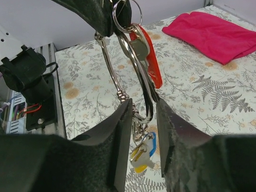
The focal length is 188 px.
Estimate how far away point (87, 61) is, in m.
0.622
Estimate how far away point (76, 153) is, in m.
0.038
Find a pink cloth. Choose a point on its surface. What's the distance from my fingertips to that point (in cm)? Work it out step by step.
Where the fingertips would meet: at (144, 102), depth: about 14.9 cm
Pink cloth: at (218, 34), depth: about 63.8 cm
Ahead = object depth - fingertip depth = 63.8 - 14.9 = 48.9 cm
Right of the fingertips: about 24.9 cm
Down from the fingertips: about -17.2 cm
Straight-line distance = sqrt(ahead^2 + right^2 + down^2) = sqrt(48.9^2 + 24.9^2 + (-17.2)^2) = 57.5 cm
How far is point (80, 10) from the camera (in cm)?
11.2
